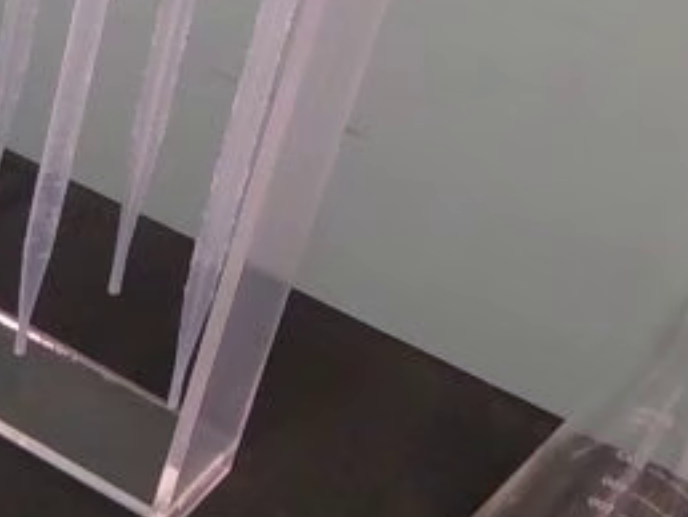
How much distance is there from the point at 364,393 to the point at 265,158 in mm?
166

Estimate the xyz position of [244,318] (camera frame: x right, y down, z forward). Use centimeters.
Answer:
(-2.7, 1.6, 28.8)

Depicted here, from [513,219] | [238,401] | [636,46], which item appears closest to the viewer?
[238,401]

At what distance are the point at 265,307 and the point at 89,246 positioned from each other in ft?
0.520

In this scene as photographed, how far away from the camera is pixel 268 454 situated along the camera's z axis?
35.9 centimetres

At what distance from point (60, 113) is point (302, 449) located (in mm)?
146

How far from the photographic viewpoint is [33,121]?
2.248ft

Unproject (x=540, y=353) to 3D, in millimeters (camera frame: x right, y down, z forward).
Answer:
(131, 63, 698)

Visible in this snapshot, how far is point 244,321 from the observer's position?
0.289 m

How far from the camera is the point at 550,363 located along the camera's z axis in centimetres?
69.7

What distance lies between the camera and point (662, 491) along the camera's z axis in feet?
0.870

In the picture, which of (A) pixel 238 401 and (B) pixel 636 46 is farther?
(B) pixel 636 46

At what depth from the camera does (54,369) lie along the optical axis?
35.6 centimetres

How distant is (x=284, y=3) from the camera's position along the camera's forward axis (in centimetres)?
25.8

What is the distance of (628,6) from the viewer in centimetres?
60.1

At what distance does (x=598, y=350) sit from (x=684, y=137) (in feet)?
0.497

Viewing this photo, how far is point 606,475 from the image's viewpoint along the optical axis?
27.2 centimetres

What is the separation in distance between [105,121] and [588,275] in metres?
0.342

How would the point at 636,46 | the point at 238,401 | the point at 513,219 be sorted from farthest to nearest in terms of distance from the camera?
the point at 513,219 → the point at 636,46 → the point at 238,401

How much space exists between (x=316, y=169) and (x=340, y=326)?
162 millimetres

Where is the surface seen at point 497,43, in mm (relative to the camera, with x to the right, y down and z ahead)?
(95, -133, 639)

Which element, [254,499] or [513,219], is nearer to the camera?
[254,499]
